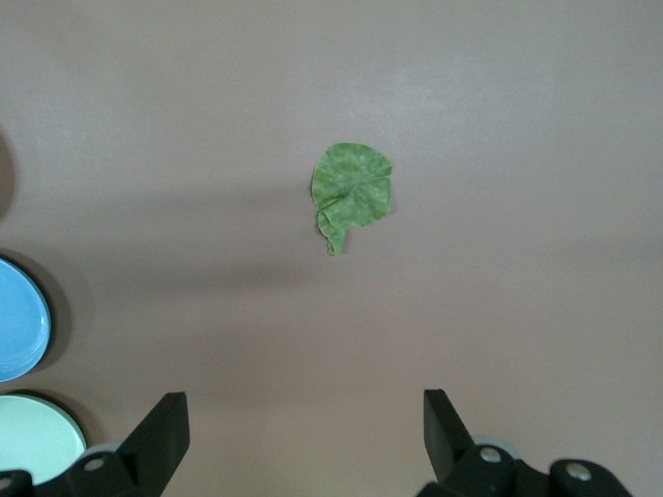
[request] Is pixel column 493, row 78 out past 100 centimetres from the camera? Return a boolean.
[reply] false
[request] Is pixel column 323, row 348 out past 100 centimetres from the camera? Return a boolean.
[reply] false
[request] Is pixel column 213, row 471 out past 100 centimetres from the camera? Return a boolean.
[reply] false
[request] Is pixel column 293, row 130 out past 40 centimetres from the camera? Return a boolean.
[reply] true
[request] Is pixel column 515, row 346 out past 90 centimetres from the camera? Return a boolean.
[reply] false
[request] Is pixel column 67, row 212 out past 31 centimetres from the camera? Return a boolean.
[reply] true
